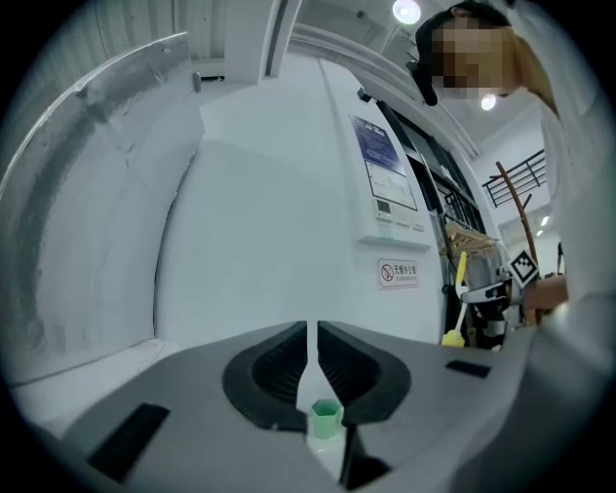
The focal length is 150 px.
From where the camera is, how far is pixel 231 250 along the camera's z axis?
363 mm

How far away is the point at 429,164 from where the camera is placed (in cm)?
159.6

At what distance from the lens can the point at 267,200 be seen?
0.438 metres

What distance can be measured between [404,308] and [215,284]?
0.656 metres

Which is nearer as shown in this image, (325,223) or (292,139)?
(325,223)

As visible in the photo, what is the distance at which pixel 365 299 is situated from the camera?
1.492 feet

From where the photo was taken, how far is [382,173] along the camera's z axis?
2.005ft

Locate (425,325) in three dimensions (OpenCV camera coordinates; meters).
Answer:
(0.524, 0.357, 0.502)

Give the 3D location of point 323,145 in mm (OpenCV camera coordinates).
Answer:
(69, -470, 601)

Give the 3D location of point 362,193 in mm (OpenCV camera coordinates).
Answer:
(207, -205, 526)

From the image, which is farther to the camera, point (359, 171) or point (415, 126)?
point (415, 126)

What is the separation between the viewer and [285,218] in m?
0.440

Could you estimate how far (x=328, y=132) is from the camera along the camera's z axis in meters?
0.653

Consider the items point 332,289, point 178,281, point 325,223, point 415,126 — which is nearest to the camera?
point 178,281

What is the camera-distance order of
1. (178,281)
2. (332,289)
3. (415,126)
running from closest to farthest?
(178,281), (332,289), (415,126)

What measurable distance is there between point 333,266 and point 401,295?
0.320 meters

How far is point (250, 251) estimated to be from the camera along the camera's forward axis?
0.380 meters

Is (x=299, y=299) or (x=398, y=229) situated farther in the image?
(x=398, y=229)

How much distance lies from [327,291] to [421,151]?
3.625 meters

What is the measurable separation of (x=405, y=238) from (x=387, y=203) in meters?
0.163

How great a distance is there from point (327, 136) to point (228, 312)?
83.5 cm

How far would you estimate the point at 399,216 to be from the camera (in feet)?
1.813

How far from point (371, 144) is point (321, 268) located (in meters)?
0.740
